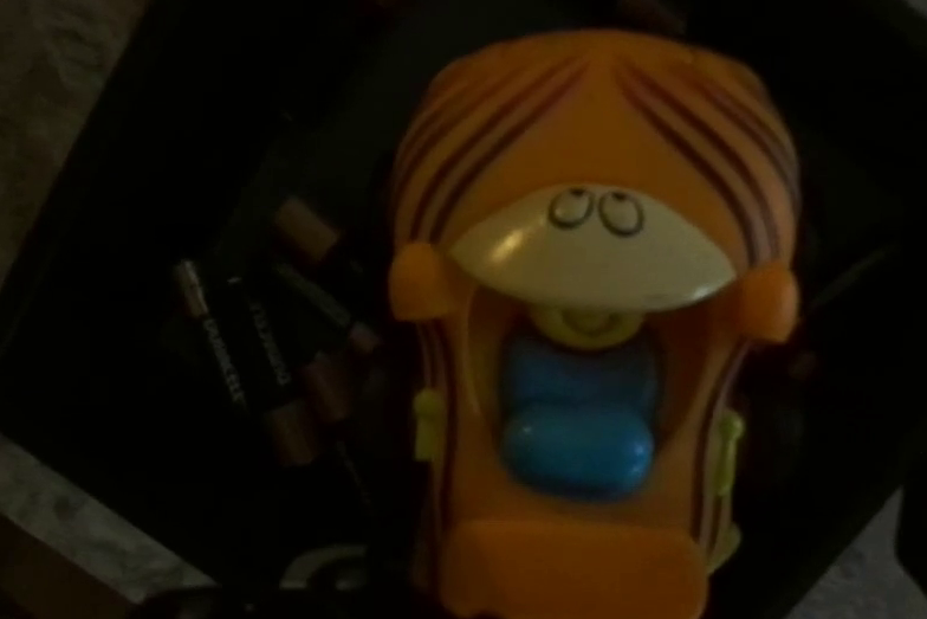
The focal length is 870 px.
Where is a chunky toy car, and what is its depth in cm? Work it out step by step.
Location: (597, 175)
Endpoints: (419, 330), (790, 330)
Apparent size = 790 - 419 = 371 px
True size ~ 6.9 cm
Distance = focal length * true size / apparent size = 870 * 6.9 / 371 = 16.2 cm
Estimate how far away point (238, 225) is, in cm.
22.0
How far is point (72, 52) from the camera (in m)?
0.218
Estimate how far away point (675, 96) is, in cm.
15.9
